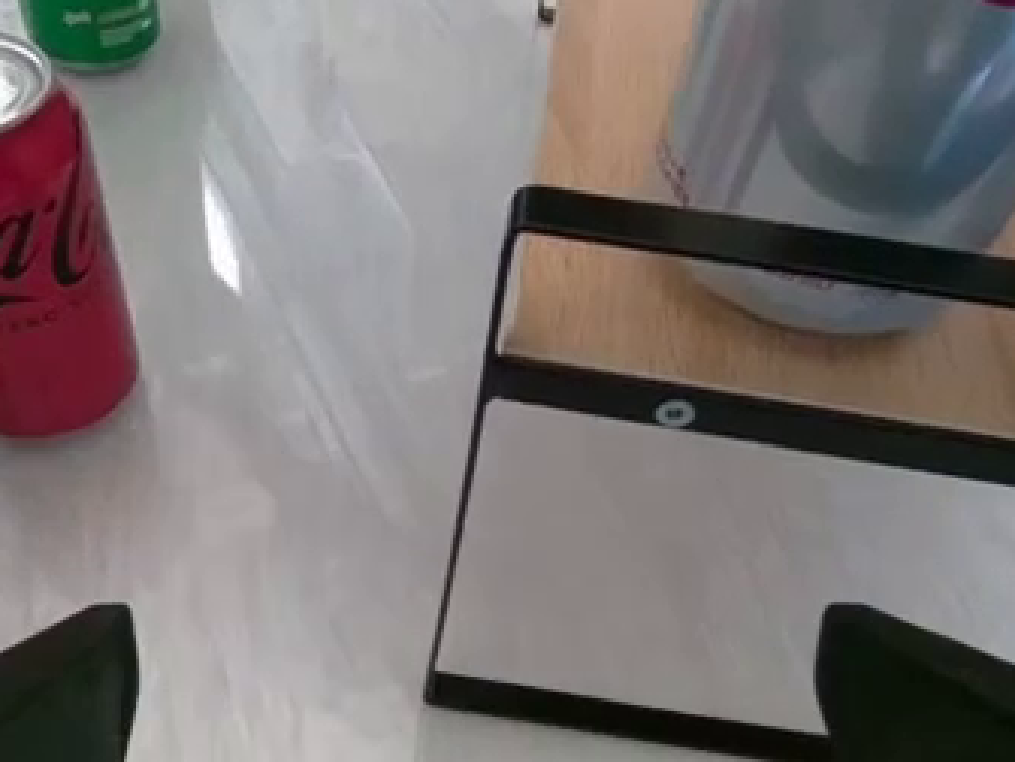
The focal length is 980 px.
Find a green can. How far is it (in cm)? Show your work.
Position in the image: (89, 1)
Edge pixels: (25, 7), (155, 7)
Span in pixels = 155 - 25 = 130 px
Real span ≈ 5.9 cm
Distance from the camera = focal length × real span / span in pixels = 980 × 5.9 / 130 = 44.5 cm
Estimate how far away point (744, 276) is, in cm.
17.9
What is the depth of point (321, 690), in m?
0.296
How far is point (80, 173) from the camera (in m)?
0.281
